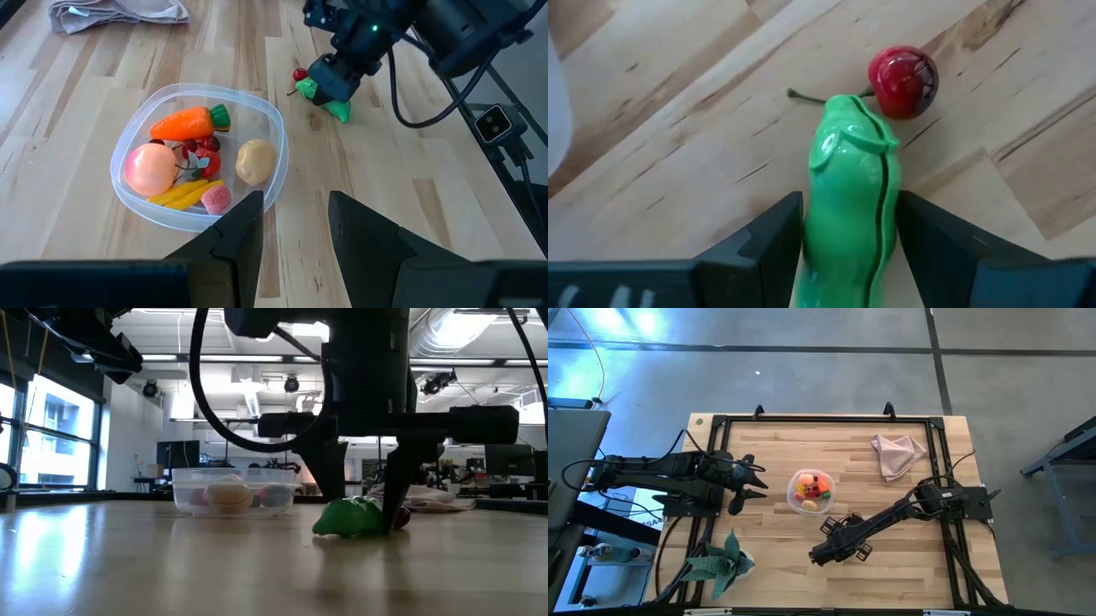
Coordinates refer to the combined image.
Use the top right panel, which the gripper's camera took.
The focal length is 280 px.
Before approaching the green pepper at (x=850, y=196), the arm must first move 0.3 cm to the left and 1.4 cm up.
In the tool frame, the up-or-down offset from the tool line to the red cherry at (x=903, y=80) is 4.7 cm up.
The TCP must translate sideways to align with the red cherry at (x=903, y=80), by 1.5 cm to the right.
The distance between the lens and the red cherry at (x=903, y=80) is 8.9 cm.
